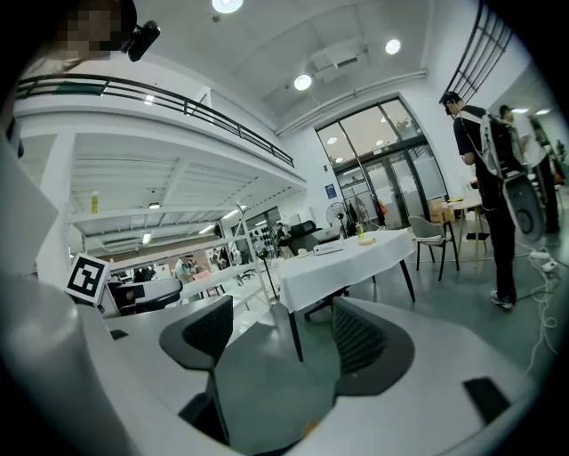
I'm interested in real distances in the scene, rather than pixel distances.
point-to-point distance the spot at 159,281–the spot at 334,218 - 4.42 metres.
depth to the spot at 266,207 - 5.62 metres.
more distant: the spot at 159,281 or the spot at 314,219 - The spot at 314,219.
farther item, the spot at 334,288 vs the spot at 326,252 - The spot at 326,252.
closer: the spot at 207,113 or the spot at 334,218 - The spot at 207,113.
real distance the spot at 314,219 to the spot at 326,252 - 3.54 metres.
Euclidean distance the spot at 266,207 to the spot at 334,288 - 5.07 metres.
